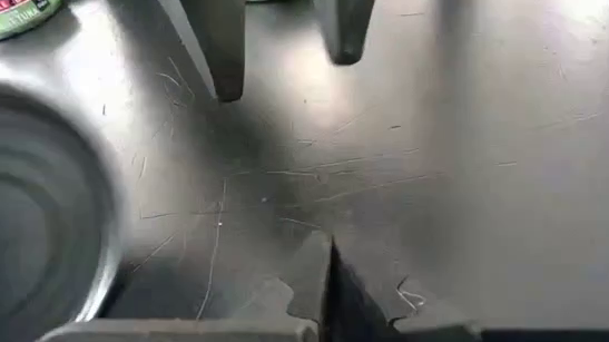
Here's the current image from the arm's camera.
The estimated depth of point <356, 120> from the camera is 0.15 m.
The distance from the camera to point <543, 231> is 0.10 m.
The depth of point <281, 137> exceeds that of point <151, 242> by 0.02 m.
